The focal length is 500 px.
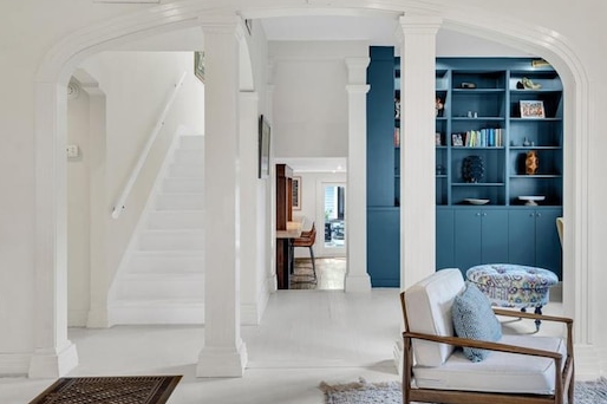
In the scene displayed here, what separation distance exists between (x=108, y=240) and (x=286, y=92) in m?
2.74

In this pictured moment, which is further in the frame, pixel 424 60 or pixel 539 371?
pixel 424 60

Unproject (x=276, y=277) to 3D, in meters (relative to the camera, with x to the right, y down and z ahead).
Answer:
(-0.36, 1.02, 6.90)

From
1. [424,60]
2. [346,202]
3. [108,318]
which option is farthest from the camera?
[346,202]

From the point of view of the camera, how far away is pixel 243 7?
3322 mm

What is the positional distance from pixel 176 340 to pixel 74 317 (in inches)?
45.9

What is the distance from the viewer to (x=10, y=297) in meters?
3.47

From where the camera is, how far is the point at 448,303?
8.40ft

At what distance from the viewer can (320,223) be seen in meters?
12.3

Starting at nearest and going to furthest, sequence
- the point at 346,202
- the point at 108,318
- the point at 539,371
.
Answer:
the point at 539,371
the point at 108,318
the point at 346,202

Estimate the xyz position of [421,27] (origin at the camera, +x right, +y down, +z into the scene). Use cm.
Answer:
(78, -116, 329)

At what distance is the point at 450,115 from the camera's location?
643cm

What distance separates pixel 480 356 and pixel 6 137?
323 cm

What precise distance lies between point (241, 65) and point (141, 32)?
3.38 ft

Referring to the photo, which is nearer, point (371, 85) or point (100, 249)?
point (100, 249)

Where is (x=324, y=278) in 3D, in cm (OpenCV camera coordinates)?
(34, 124, 821)

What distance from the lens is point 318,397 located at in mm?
2990

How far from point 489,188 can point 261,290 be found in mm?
3488

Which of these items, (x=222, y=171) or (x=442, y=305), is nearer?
(x=442, y=305)

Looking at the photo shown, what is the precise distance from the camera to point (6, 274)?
347 centimetres

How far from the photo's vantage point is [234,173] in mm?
3369

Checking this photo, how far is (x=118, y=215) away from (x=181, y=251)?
77cm

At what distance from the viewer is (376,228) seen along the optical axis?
6.28 meters
